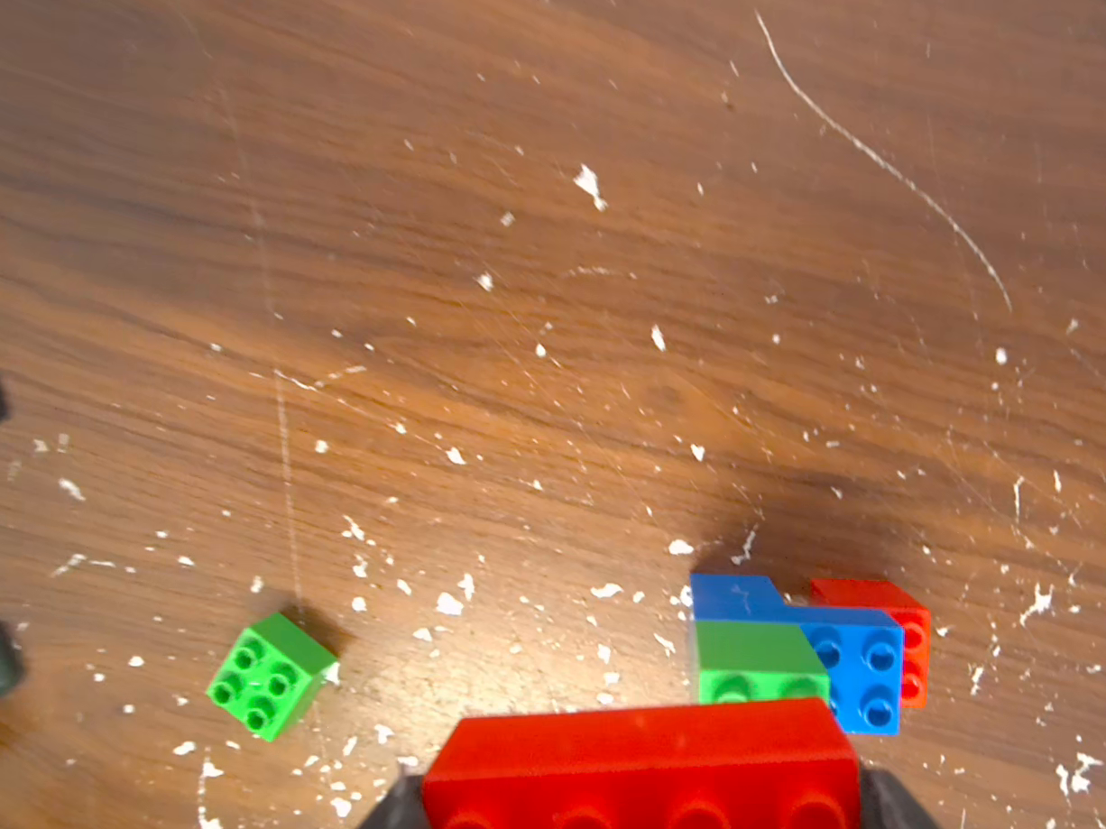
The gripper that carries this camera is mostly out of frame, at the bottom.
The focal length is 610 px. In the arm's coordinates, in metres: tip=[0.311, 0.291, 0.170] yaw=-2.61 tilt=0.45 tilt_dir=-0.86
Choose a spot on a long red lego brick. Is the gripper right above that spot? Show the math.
Long red lego brick: pixel (643, 824)
Spot straight below the gripper: (631, 815)
Gap right in the picture ≈ 0.003 m
Gap up in the picture ≈ 0.007 m
Picture right, in the arm's axes = (cos(yaw), sin(yaw)) = (cos(-2.61), sin(-2.61)) = (-0.862, -0.507)
Picture up, in the arm's axes = (-sin(yaw), cos(yaw)) = (0.507, -0.862)
Move = gap right × picture right + gap up × picture up = 0.003 × (-0.862, -0.507) + 0.007 × (0.507, -0.862) = (0.001, -0.008) m
Goal = tip + move = (0.311, 0.291) + (0.001, -0.008) = (0.312, 0.283) m
Distance to move = √(0.001² + (-0.008)²) = 0.008 m
Lined up (within 0.02 m)? 0.008 < 0.02, so yes
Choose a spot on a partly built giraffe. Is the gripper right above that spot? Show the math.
Partly built giraffe: pixel (800, 654)
Spot straight below the gripper: (631, 815)
Gap right in the picture ≈ 0.038 m
Gap up in the picture ≈ 0.005 m
Picture right, in the arm's axes = (cos(yaw), sin(yaw)) = (cos(-2.61), sin(-2.61)) = (-0.862, -0.507)
Picture up, in the arm's axes = (-sin(yaw), cos(yaw)) = (0.507, -0.862)
Move = gap right × picture right + gap up × picture up = 0.038 × (-0.862, -0.507) + 0.005 × (0.507, -0.862) = (-0.030, -0.024) m
Goal = tip + move = (0.311, 0.291) + (-0.030, -0.024) = (0.281, 0.267) m
Distance to move = √((-0.030)² + (-0.024)²) = 0.038 m
Lined up (within 0.02 m)? 0.038 ≥ 0.02, so no
